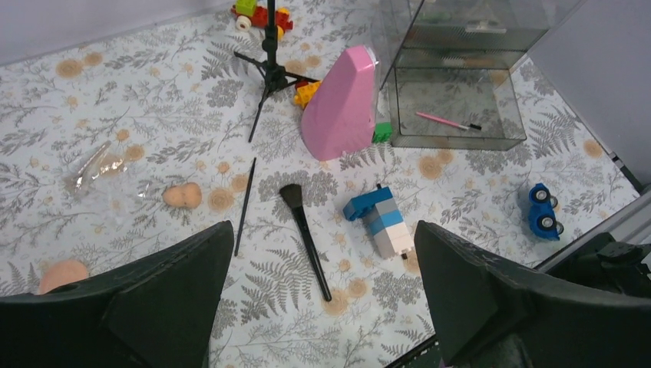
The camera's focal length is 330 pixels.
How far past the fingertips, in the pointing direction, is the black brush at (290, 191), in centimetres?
around 25 cm
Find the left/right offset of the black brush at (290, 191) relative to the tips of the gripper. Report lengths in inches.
2 in left
